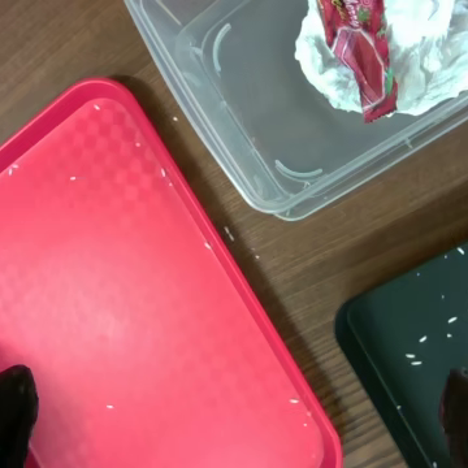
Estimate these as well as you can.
Prompt: left/right + up/down from the gripper axis to the red wrapper
In centimetres, please.
Response: Right 8.4 cm, then up 6.0 cm

Prompt: If the end effector travels 48 cm straight along where it's pointed, does it stop short of the red wrapper? (yes/no)
Response: No

